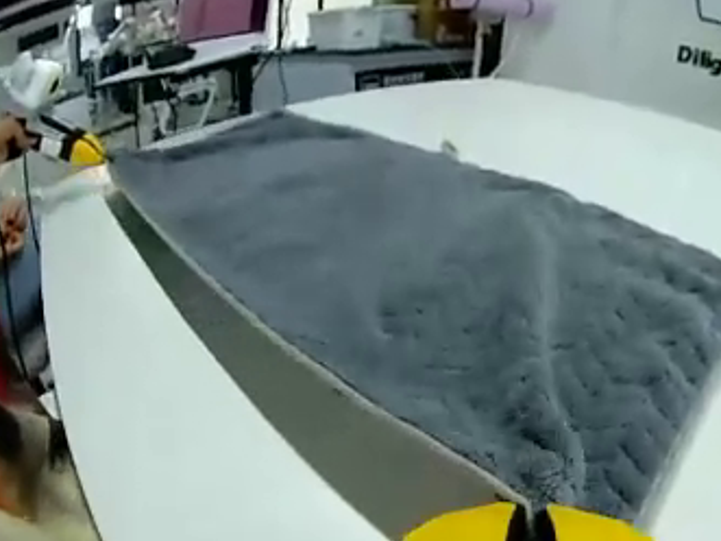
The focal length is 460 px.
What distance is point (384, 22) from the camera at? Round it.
~2.50 m
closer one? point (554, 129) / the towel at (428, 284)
the towel at (428, 284)
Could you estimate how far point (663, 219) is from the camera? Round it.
~0.35 m
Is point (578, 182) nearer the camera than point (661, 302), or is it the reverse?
point (661, 302)
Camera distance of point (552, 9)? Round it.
~2.36 m
